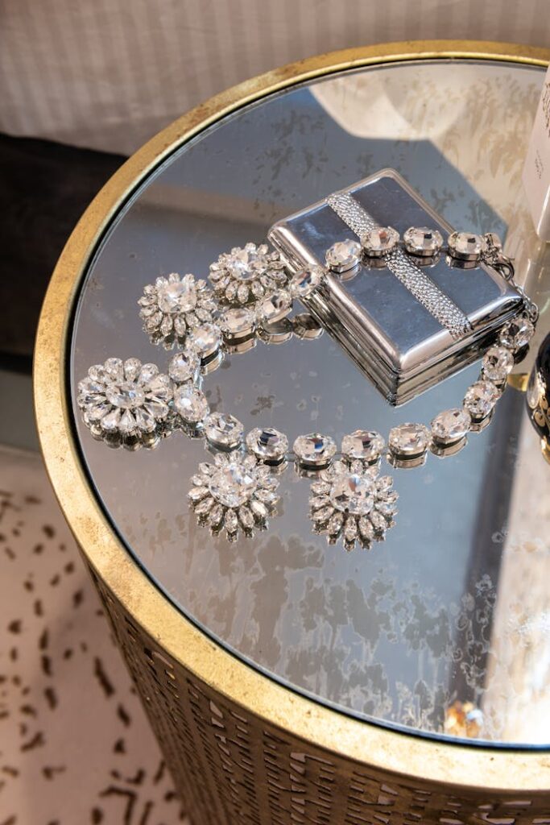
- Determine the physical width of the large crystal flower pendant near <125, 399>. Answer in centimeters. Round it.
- approx. 4 centimetres
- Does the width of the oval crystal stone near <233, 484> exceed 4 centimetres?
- no
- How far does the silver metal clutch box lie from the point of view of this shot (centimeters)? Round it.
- approx. 58 centimetres
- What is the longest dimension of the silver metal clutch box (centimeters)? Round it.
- approx. 10 centimetres
